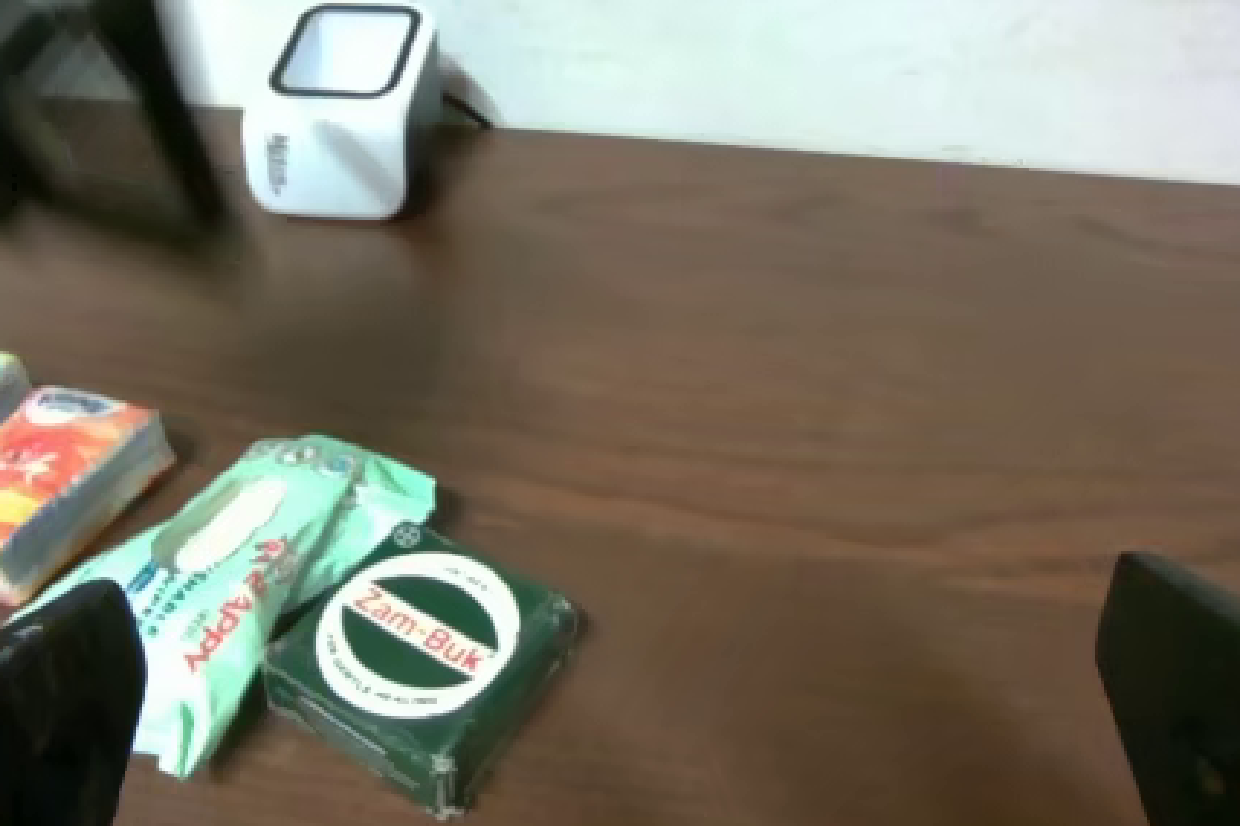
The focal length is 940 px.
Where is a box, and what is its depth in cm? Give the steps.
Location: (409, 670)
Opposite edges: (351, 756), (480, 560)
Apparent size = √((480 - 351)² + (756 - 560)²) = 235 px
Physical size ≈ 6.2 cm
Depth = focal length × physical size / apparent size = 940 × 6.2 / 235 = 24.8 cm
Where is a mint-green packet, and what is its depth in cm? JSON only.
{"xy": [279, 526], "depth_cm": 28.2}
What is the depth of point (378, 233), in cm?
49.7
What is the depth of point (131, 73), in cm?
19.9
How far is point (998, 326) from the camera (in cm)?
42.7
